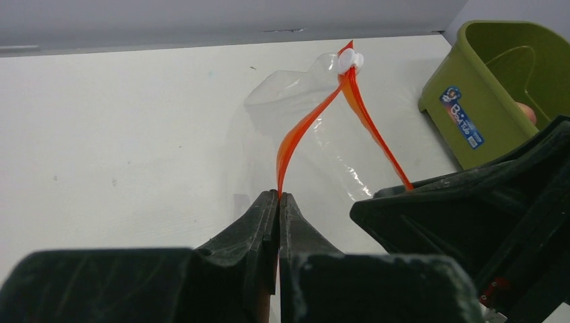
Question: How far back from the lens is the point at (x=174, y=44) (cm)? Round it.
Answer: 57 cm

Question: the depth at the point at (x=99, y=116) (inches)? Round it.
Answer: 18 in

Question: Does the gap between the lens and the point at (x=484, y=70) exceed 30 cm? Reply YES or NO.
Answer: YES

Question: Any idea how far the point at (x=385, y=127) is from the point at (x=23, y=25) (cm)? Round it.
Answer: 66 cm

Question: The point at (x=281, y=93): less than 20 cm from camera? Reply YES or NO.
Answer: NO

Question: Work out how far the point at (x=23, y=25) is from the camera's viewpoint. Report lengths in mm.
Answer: 483 mm

